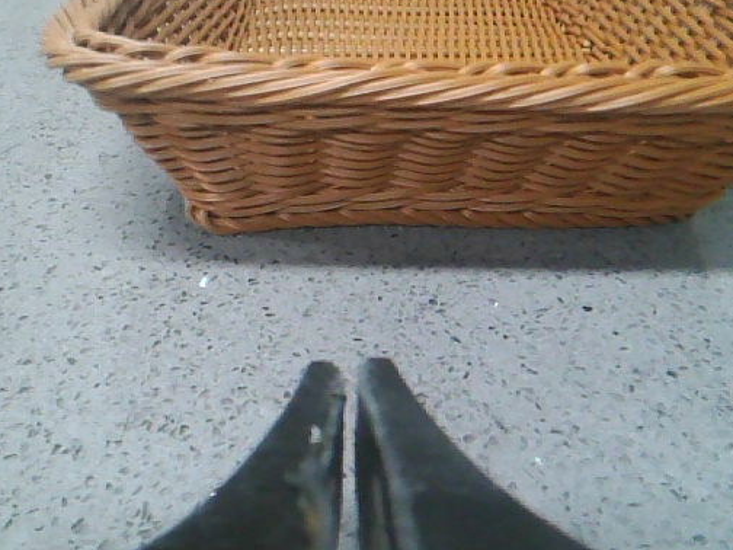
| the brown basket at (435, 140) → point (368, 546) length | 12.2 cm |
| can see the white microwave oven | N |
